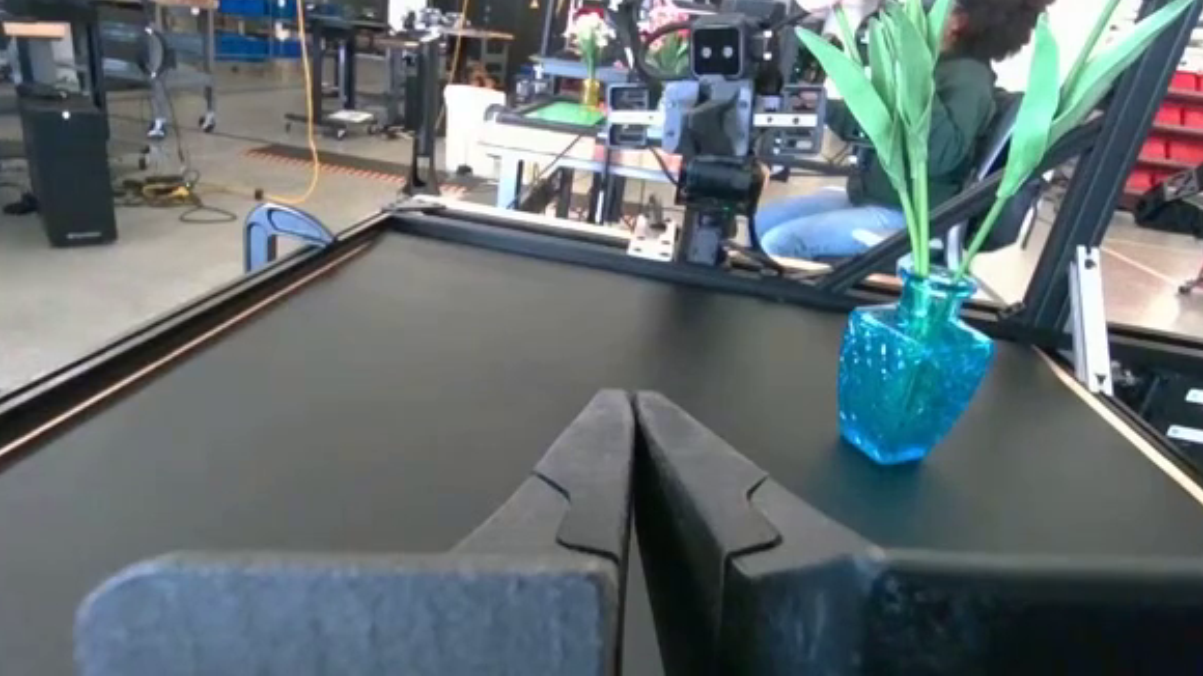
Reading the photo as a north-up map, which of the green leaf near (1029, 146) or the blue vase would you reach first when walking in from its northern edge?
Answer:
The green leaf.
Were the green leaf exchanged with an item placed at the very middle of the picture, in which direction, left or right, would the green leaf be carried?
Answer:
Left.
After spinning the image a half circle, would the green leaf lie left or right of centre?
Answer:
Left.
